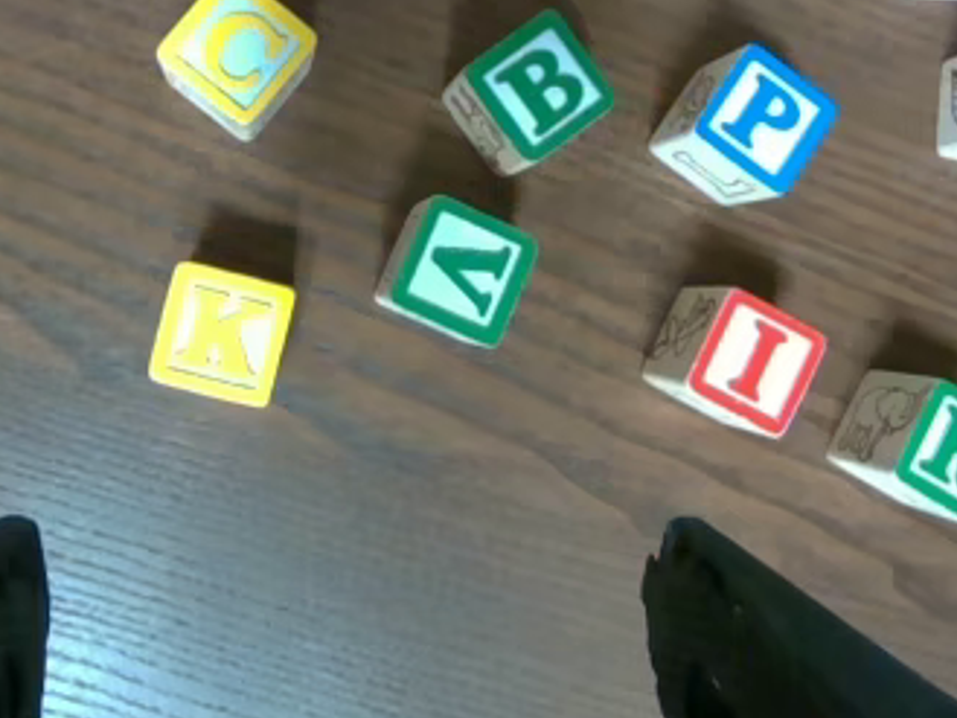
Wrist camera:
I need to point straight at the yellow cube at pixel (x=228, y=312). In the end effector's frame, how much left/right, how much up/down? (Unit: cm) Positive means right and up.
(-2.7, -4.5)
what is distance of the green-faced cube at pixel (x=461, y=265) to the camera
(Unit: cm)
23.6
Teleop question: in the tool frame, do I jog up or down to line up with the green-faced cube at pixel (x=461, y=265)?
down
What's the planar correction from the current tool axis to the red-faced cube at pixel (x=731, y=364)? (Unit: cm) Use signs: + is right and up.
(10.0, -6.3)
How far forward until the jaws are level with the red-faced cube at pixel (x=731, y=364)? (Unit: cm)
13.2
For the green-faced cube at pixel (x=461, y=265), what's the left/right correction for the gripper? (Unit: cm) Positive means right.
3.0
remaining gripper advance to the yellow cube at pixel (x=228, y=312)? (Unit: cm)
12.8
